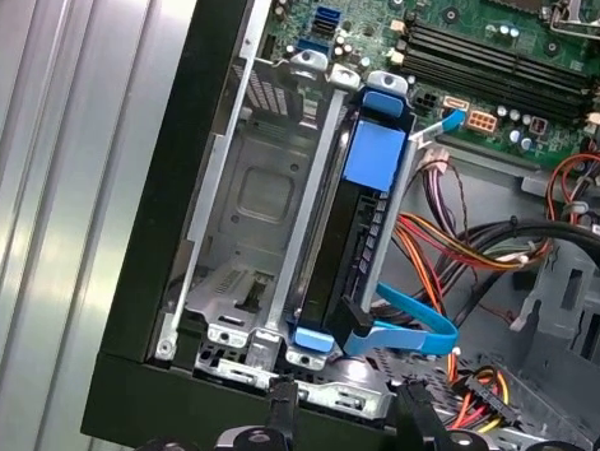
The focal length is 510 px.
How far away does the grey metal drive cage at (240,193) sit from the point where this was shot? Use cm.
36.8
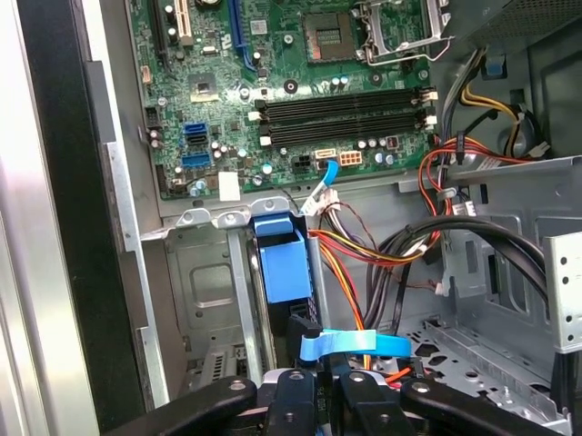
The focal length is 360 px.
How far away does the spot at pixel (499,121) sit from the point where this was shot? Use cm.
34.4
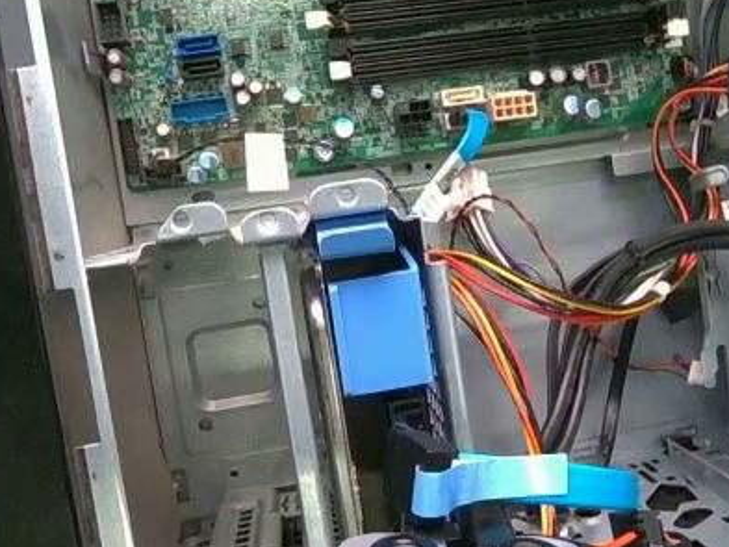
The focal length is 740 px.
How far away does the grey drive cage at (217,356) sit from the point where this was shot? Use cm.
32.5
